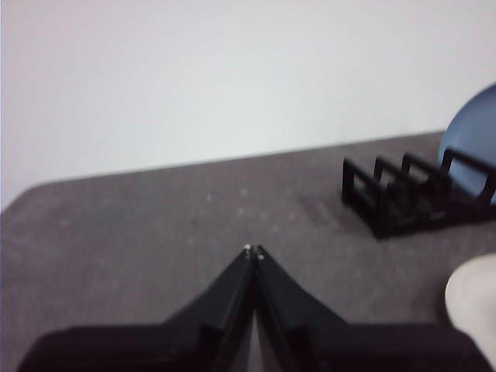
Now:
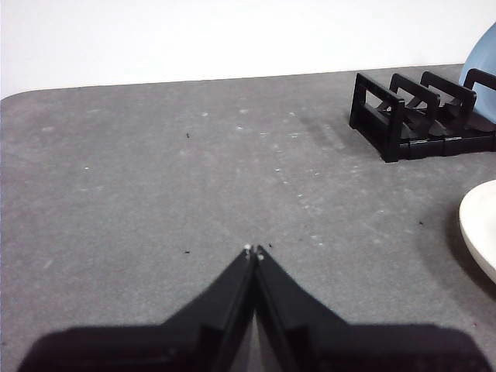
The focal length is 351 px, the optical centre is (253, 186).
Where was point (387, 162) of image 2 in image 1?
[378, 240]
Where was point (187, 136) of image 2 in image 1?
[194, 222]
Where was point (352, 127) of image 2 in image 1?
[344, 204]
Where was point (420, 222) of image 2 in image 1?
[413, 302]
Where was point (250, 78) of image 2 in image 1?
[249, 157]
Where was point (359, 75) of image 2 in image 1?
[346, 159]
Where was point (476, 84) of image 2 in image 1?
[454, 159]
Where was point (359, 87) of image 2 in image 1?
[347, 170]
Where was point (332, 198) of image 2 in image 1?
[330, 282]
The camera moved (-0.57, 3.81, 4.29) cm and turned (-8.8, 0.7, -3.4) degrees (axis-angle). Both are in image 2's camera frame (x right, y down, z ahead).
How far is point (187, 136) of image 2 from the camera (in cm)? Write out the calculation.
In image 1: (194, 222)
Lens distortion: small
Corrected for the turn = (194, 222) rotated by (8.8, -0.7, 3.4) degrees = (189, 164)
Shift in y = 164 − 136 = 28 px
Pixels from centre = 164 − 186 = -22 px
Depth = (focal length × move down − pixels from centre × move ahead) ÷ shift = (351 × 3.81 − (-22) × 4.29) ÷ 28 = (1337.31 − (-94.38)) ÷ 28 = 1431.69 ÷ 28 = 51.1 cm
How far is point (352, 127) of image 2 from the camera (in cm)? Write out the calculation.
In image 1: (344, 204)
Lens distortion: small
Corrected for the turn = (344, 204) rotated by (8.8, -0.7, 3.4) degrees = (340, 155)
Shift in y = 155 − 127 = 28 px
Pixels from centre = 155 − 186 = -31 px
Depth = (focal length × move down − pixels from centre × move ahead) ÷ shift = (351 × 3.81 − (-31) × 4.29) ÷ 28 = (1337.31 − (-132.99)) ÷ 28 = 1470.3 ÷ 28 = 52.5 cm
